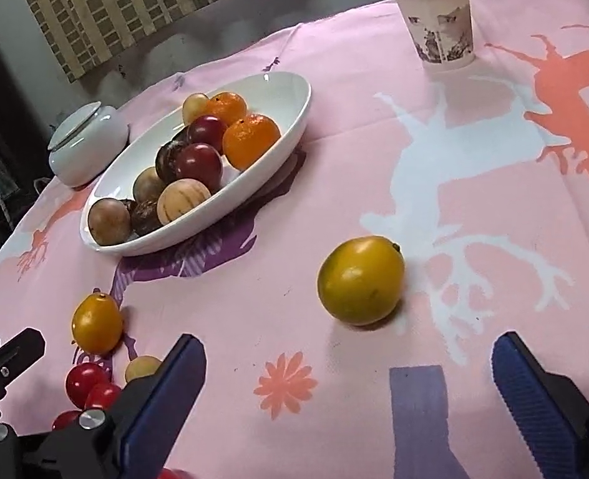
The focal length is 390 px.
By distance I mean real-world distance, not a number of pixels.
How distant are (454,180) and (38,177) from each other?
161.7cm

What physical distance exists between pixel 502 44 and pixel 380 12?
9.35 inches

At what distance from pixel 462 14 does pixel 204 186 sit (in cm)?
25.4

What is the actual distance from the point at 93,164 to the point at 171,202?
1.078 ft

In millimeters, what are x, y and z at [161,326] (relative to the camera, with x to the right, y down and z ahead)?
(-88, 56, 238)

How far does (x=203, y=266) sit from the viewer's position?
259mm

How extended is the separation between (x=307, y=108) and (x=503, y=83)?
157 millimetres

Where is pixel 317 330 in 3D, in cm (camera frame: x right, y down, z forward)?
(1.1, 4.5, 18.7)

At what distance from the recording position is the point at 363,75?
352mm

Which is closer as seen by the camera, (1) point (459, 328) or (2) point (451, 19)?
(1) point (459, 328)

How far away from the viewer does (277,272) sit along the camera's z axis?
225 millimetres

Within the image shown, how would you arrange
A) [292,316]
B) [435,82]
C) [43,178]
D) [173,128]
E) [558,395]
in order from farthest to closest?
[43,178]
[173,128]
[435,82]
[292,316]
[558,395]

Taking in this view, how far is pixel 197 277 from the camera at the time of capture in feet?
0.834

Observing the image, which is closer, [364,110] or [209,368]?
[209,368]

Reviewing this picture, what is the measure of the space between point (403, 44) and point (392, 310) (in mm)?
324

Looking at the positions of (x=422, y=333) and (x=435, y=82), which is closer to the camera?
(x=422, y=333)

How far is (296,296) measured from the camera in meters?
0.207

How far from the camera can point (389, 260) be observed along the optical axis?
16.1cm

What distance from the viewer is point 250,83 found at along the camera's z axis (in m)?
0.401

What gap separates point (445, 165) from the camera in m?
0.221

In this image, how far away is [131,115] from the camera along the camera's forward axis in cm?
61.8

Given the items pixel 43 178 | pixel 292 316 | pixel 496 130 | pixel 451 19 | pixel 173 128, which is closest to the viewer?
pixel 292 316

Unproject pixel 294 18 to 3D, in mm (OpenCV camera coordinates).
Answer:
(-19, -611, 944)
